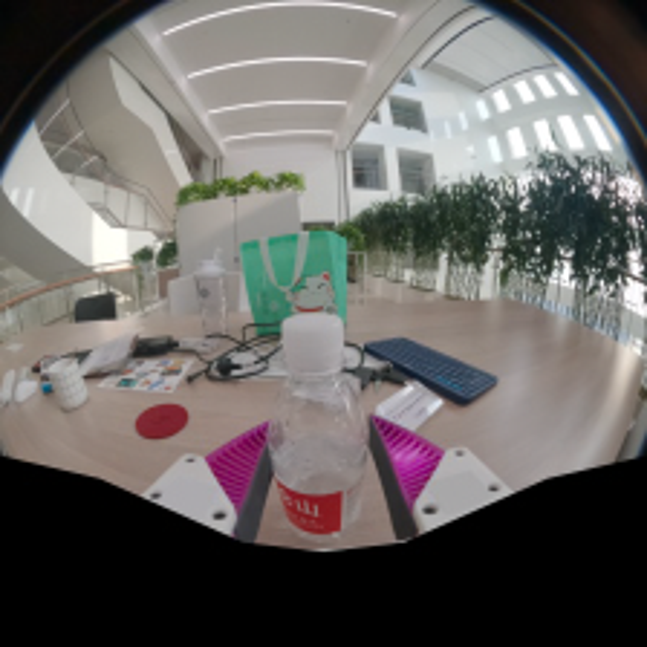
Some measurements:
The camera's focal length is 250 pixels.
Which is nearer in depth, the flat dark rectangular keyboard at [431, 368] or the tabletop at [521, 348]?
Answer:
The flat dark rectangular keyboard.
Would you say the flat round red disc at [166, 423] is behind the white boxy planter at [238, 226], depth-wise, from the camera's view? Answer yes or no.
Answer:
No.
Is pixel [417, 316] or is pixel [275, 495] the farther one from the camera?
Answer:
Pixel [417, 316].
